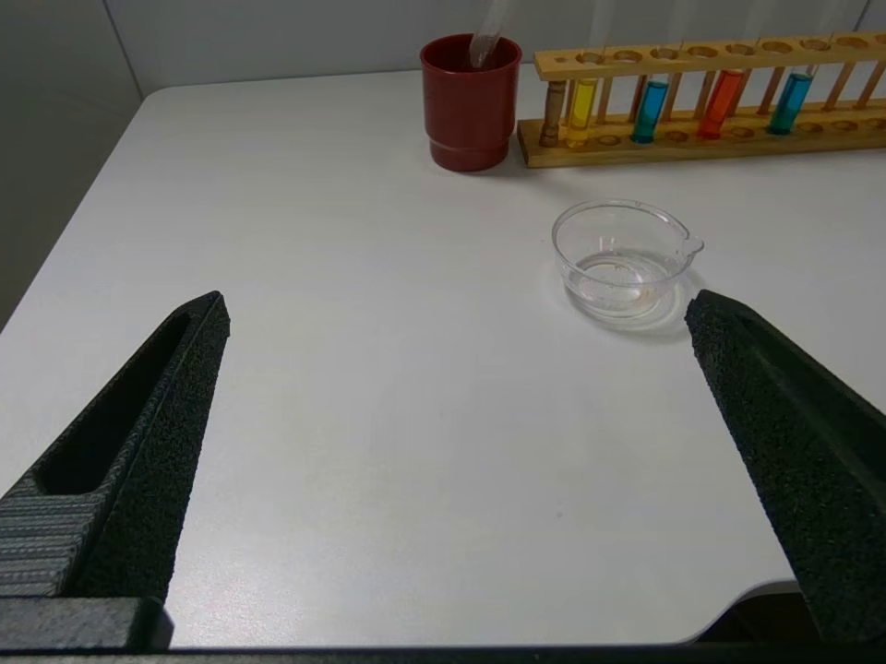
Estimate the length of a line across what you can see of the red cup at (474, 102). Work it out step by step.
Real span ≈ 7.3 cm
Endpoints: (425, 102), (515, 102)
Apparent span = 515 − 425 = 90 px
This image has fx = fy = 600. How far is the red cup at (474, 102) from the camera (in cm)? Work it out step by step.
Distance = focal length × real span / apparent span = 600 × 7.3 / 90 = 48.7 cm
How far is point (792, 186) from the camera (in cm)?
46.4
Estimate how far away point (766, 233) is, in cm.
42.8
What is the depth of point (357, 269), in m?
0.43
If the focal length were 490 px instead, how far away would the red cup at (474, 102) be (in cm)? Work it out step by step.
Distance = focal length × real span / apparent span = 490 × 7.3 / 90 = 39.7 cm
